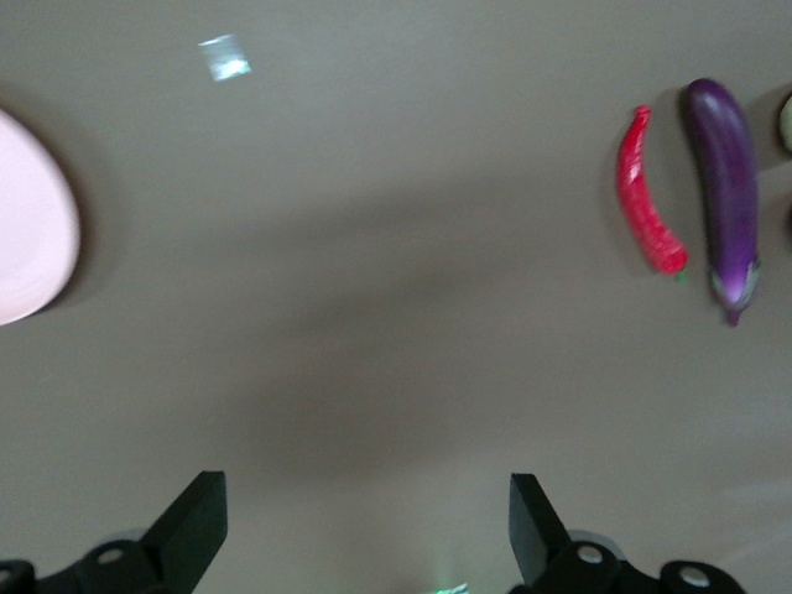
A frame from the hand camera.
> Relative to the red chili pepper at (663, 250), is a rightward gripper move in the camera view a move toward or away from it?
Toward
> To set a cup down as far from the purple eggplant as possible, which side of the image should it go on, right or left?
Left
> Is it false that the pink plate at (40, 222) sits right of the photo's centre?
Yes
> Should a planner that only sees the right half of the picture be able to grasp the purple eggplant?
Yes
